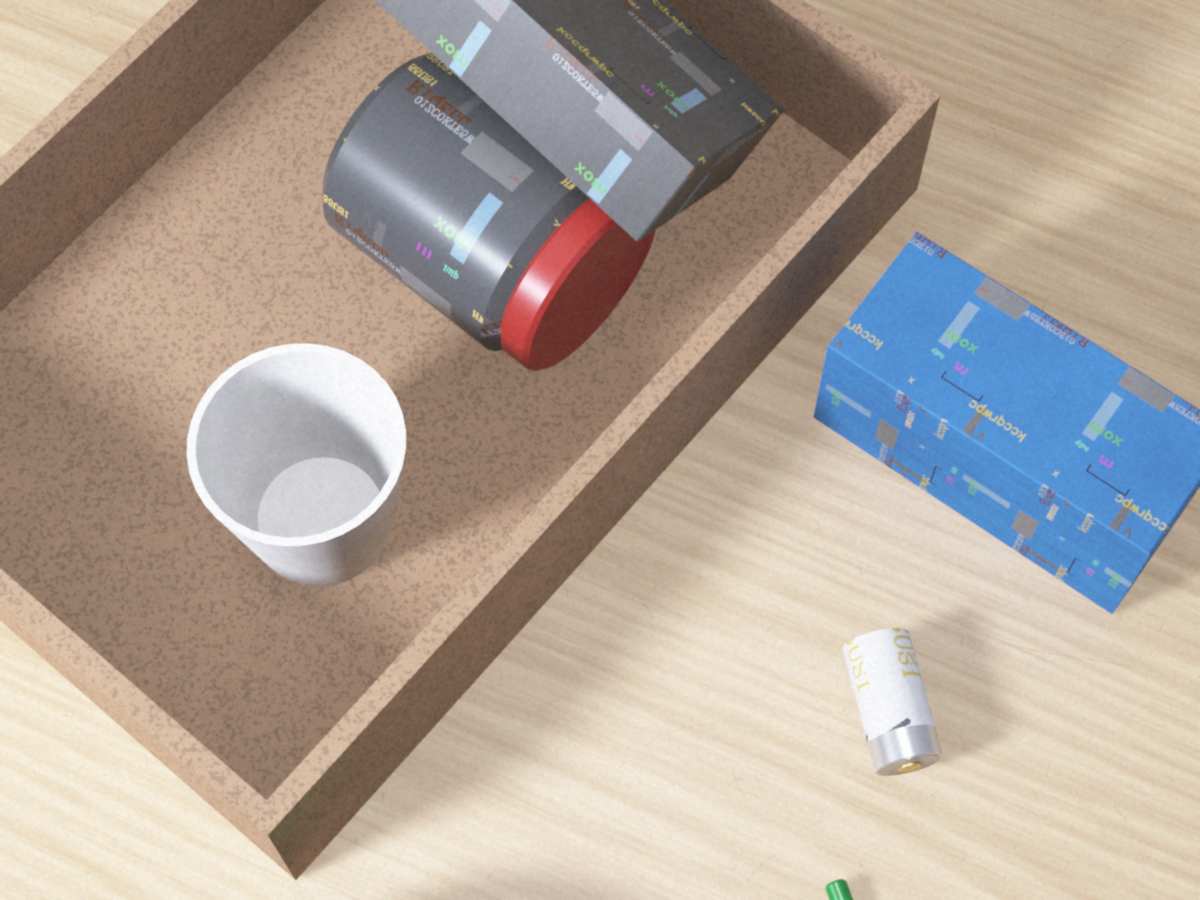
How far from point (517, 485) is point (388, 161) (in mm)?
137

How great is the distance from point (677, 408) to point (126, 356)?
23.1cm

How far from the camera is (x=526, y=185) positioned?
868 mm

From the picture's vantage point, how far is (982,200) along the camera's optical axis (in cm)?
96.6

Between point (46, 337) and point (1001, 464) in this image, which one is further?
point (46, 337)

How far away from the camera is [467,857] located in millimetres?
863

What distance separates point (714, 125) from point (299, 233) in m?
0.193

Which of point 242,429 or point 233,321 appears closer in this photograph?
point 242,429

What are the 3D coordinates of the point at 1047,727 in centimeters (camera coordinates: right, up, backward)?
(17.0, -10.5, -88.0)

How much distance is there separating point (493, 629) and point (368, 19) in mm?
293

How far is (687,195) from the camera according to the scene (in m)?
0.873

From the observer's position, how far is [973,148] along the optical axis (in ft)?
3.201

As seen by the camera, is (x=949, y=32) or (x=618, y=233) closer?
(x=618, y=233)

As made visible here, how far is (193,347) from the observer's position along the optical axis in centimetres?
94.0

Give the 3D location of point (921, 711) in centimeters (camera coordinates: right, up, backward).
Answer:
(11.9, -9.7, -85.9)

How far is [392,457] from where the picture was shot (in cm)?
86.3

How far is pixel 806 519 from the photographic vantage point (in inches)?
35.95
